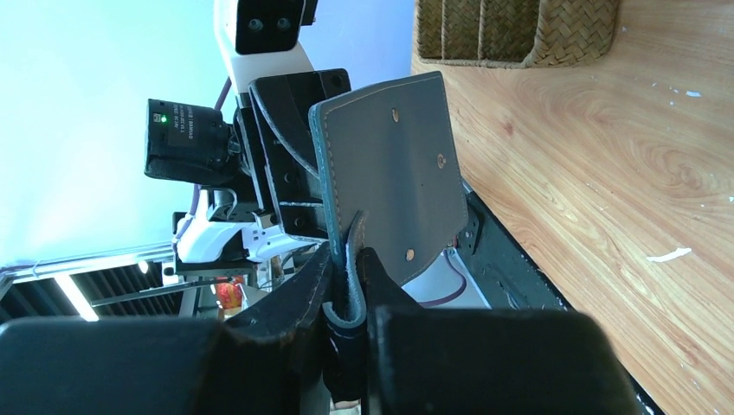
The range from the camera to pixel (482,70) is 46 cm.
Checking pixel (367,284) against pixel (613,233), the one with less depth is pixel (367,284).
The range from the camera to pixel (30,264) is 84 cm.
